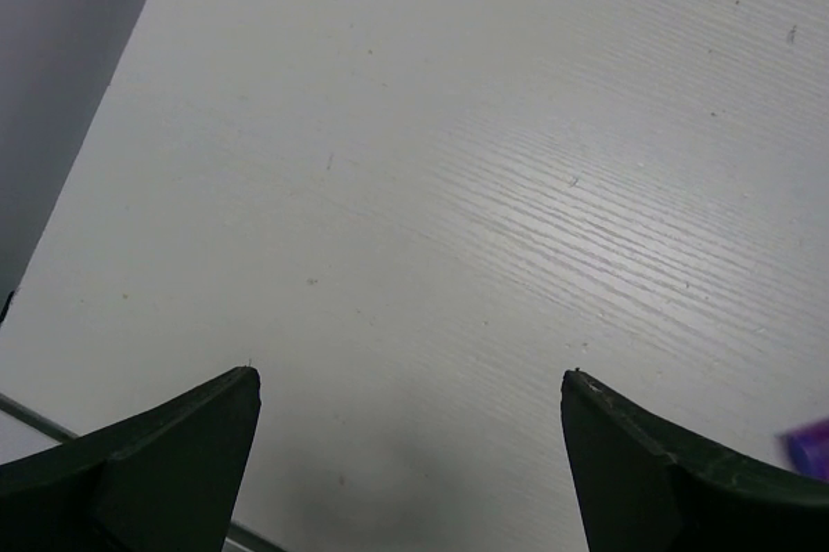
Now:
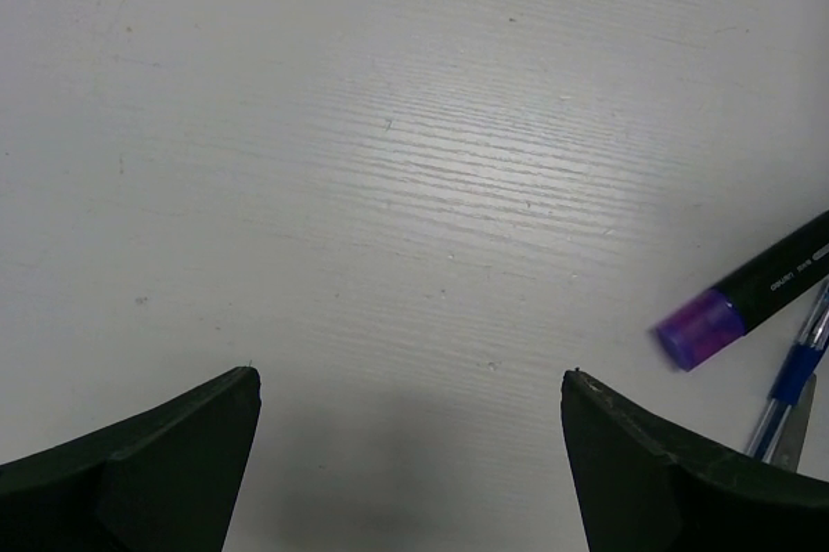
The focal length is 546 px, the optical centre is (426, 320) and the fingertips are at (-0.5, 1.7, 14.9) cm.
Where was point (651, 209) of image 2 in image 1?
[808, 319]
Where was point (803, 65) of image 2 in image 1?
out of view
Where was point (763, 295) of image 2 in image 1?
out of view
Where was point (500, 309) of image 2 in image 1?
[635, 375]
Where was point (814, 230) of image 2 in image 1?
out of view
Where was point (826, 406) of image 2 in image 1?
out of view
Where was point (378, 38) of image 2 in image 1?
[584, 104]
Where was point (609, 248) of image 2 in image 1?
[757, 345]
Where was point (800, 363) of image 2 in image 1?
out of view
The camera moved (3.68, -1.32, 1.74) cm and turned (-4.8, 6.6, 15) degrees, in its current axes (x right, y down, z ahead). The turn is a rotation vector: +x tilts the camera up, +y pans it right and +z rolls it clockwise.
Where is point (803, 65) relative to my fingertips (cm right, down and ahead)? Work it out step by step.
Match in image 1: out of view, so can't triangulate
Estimated depth: about 25.3 cm
Right of the camera: about 17.7 cm
Down from the camera: about -12.0 cm
From the fingertips = (right, down, depth) - fingertips = (17.7, -12.0, 25.3) - (-0.5, 1.7, 14.9) = (18.2, -13.7, 10.4) cm
If I closed now, would that point be between the fingertips? no
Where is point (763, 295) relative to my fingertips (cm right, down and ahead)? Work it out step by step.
Match in image 1: out of view, so can't triangulate
Estimated depth: about 24.6 cm
Right of the camera: about 15.4 cm
Down from the camera: about -1.2 cm
From the fingertips = (right, down, depth) - fingertips = (15.4, -1.2, 24.6) - (-0.5, 1.7, 14.9) = (15.9, -2.9, 9.7) cm
If I closed now, would that point be between the fingertips? no
